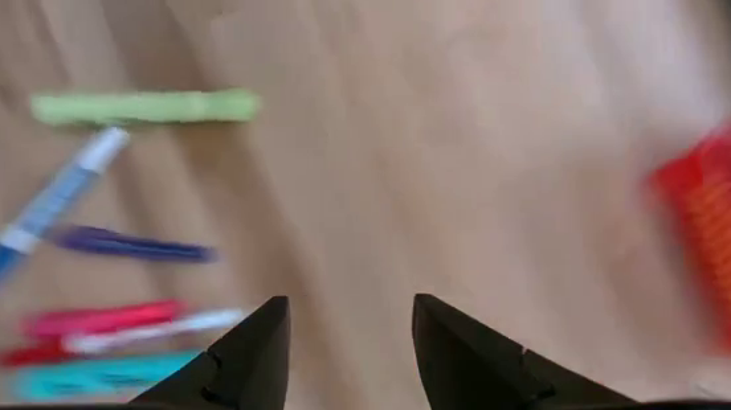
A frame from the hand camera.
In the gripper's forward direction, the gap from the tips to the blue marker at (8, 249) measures 125 millimeters.
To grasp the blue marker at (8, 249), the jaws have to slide left.
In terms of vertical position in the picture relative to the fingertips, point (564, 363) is further down.
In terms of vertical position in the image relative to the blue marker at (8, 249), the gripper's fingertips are further down.
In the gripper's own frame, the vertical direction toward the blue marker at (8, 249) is down.
